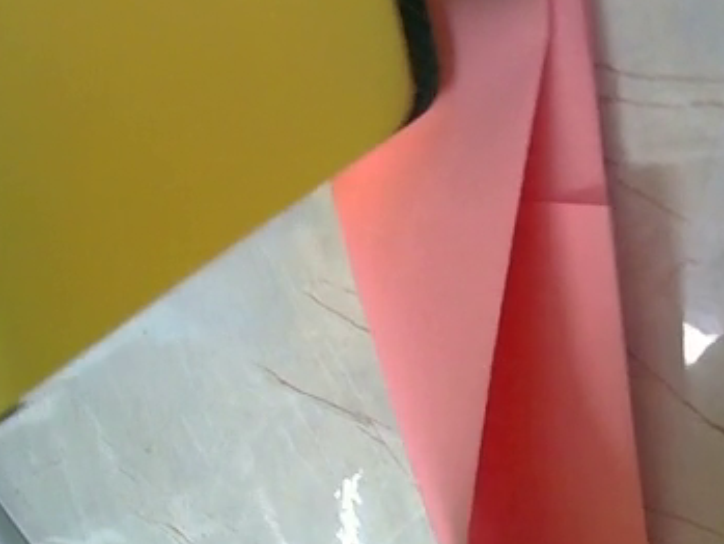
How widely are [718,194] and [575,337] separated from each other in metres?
0.02

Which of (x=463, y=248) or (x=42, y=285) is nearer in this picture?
(x=42, y=285)

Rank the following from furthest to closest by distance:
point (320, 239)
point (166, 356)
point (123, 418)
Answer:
point (123, 418) → point (166, 356) → point (320, 239)

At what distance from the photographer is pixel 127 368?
185mm

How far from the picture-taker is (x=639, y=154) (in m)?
0.07

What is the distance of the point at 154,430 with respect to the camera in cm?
18.3

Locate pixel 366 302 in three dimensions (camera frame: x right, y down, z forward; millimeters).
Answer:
(1, 4, 107)

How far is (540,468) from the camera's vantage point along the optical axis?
0.291 ft

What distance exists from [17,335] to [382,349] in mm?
64

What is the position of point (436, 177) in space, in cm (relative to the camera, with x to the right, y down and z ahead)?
(0.8, -1.0, 8.9)

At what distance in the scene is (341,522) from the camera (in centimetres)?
13.0

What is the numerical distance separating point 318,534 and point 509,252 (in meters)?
0.07

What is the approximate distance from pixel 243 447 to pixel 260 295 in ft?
0.11

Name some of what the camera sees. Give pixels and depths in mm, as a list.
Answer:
- paper plane (563,349): 82 mm

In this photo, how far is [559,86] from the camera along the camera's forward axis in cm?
7.4

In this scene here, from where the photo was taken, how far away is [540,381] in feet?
0.28

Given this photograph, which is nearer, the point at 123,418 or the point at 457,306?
the point at 457,306

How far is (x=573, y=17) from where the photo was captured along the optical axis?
0.234 feet
